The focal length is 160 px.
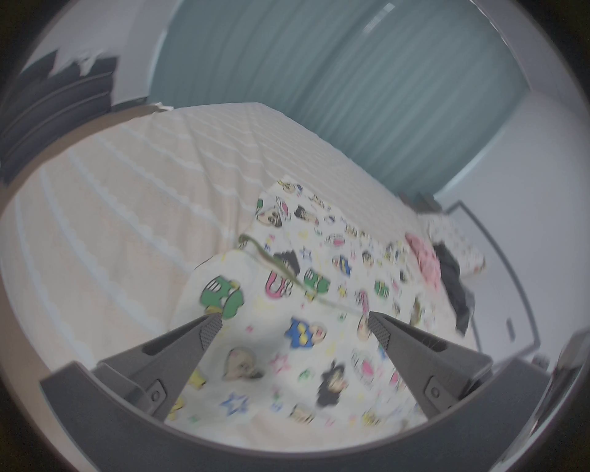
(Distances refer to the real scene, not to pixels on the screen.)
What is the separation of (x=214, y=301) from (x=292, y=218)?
205 millimetres

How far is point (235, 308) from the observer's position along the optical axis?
15.5 centimetres

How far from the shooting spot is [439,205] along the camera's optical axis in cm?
133.5

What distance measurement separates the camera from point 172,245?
0.161 metres

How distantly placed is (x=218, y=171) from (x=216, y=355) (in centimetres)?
29.8

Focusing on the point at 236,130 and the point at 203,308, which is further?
the point at 236,130

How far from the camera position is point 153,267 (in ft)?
0.445

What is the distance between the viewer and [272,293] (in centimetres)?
19.1

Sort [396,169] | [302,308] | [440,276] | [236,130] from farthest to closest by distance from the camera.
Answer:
[396,169] > [440,276] > [236,130] > [302,308]

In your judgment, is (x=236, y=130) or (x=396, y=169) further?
(x=396, y=169)

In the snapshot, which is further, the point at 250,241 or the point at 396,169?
the point at 396,169

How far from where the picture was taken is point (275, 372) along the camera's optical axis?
0.137m

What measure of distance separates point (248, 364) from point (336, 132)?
5.008 ft

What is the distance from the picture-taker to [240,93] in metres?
1.031

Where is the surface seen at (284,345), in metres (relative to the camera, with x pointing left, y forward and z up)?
(0.011, 0.161, -0.124)

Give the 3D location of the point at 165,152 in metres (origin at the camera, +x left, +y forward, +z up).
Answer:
(0.253, 0.236, 0.165)

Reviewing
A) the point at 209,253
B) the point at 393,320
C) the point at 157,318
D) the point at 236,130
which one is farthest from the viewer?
the point at 236,130

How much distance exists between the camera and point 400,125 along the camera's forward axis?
103.3cm

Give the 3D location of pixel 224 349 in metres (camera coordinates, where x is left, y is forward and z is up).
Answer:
(0.069, 0.129, -0.111)

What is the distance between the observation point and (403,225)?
779mm

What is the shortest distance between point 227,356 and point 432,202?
2.066m

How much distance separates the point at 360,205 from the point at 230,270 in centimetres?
54.4

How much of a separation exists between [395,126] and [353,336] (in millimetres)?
1575
